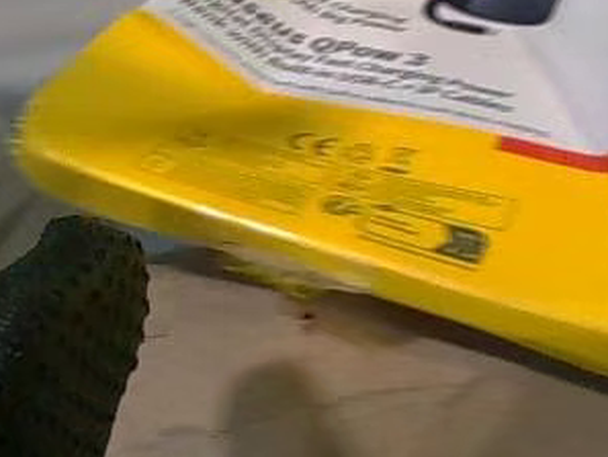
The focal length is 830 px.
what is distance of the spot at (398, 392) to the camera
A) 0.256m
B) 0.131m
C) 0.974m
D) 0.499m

B) 0.131m

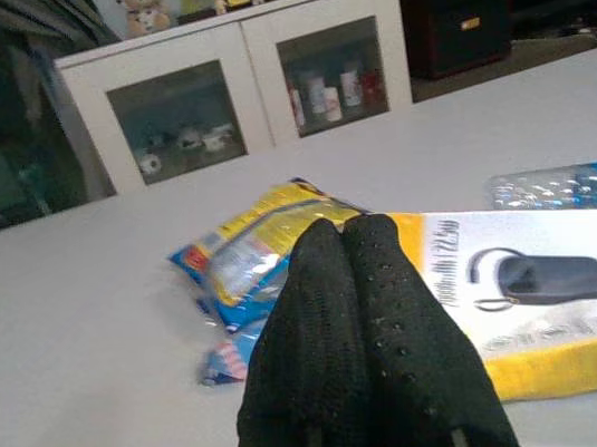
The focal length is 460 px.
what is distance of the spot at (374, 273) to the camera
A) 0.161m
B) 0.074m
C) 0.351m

B) 0.074m

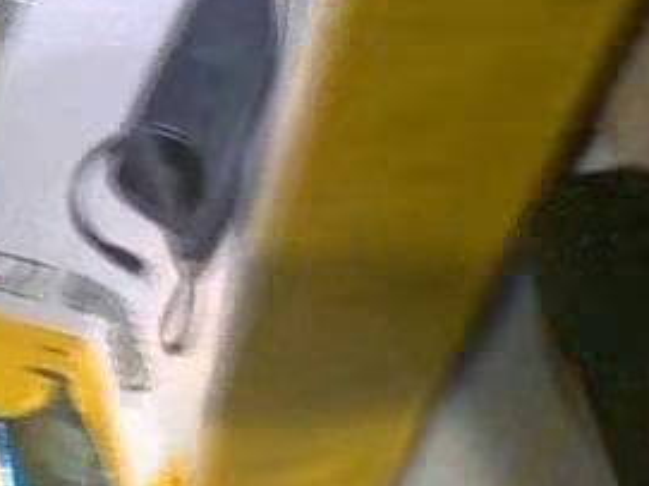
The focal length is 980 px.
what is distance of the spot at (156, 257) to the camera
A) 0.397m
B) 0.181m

B) 0.181m

